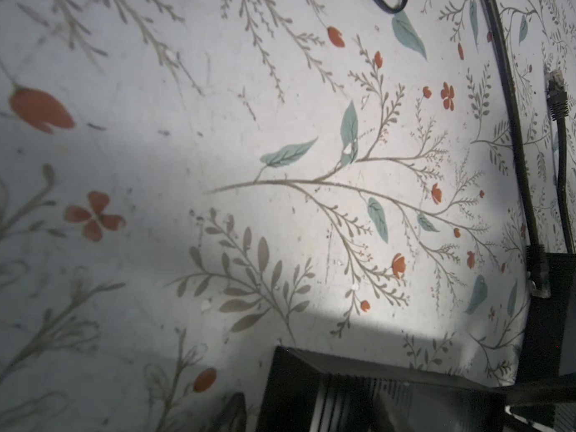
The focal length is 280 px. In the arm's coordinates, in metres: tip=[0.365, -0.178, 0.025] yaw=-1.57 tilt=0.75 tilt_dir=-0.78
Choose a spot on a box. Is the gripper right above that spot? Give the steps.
Box: pixel (339, 415)
Going straight down, the gripper lands at: (304, 411)
Gap right in the picture: about 0.006 m
Gap up in the picture: about 0.002 m
Picture right, in the arm's axes = (cos(yaw), sin(yaw)) = (cos(-1.57), sin(-1.57)) = (0.001, -1.000)
Picture up, in the arm's axes = (-sin(yaw), cos(yaw)) = (1.000, 0.001)
Move = gap right * picture right + gap up * picture up = 0.006 * (0.001, -1.000) + 0.002 * (1.000, 0.001) = (0.002, -0.006) m
New position = tip + move = (0.365, -0.178) + (0.002, -0.006) = (0.367, -0.184) m
Distance to move = sqrt(0.002^2 + (-0.006)^2) = 0.006 m
Lined up (within 0.02 m)? 0.006 < 0.02, so yes
